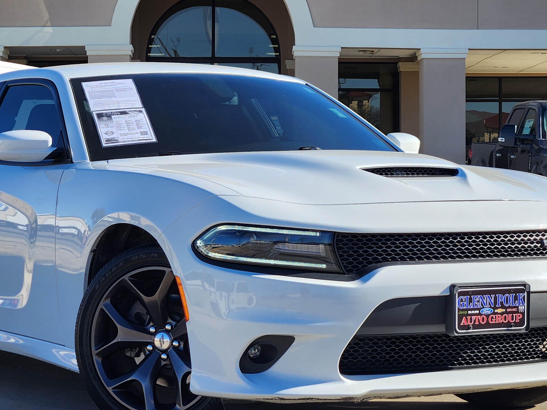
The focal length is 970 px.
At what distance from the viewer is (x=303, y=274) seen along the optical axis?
342 cm

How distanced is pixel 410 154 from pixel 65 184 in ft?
5.53

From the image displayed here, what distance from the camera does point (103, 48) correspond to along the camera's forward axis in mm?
18678

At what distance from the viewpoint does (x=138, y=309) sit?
3.91 metres

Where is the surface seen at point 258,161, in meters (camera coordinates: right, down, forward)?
(-0.06, -0.19, 4.12)

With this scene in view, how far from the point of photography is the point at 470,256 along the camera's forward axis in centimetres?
363

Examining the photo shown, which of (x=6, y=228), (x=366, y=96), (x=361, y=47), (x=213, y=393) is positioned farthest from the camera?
(x=366, y=96)

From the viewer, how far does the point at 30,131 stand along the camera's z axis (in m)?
4.36

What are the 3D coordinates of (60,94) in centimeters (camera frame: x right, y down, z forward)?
(-103, -53, 462)

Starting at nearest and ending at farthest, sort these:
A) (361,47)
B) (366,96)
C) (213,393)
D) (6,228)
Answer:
(213,393) → (6,228) → (361,47) → (366,96)

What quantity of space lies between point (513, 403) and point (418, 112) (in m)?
18.9

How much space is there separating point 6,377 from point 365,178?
2.45m

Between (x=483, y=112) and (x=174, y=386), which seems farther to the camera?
(x=483, y=112)

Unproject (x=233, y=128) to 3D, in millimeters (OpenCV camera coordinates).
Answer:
(-190, -370, 4651)

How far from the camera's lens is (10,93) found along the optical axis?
510cm

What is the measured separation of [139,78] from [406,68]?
19465 millimetres

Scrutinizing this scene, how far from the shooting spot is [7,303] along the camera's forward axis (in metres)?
4.55

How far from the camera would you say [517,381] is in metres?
3.65

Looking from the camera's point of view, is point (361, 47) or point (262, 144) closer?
point (262, 144)

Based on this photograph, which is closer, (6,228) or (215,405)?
(215,405)

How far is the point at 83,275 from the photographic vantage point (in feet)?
13.4

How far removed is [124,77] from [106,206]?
997mm

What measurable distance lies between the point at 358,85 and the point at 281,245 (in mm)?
20991
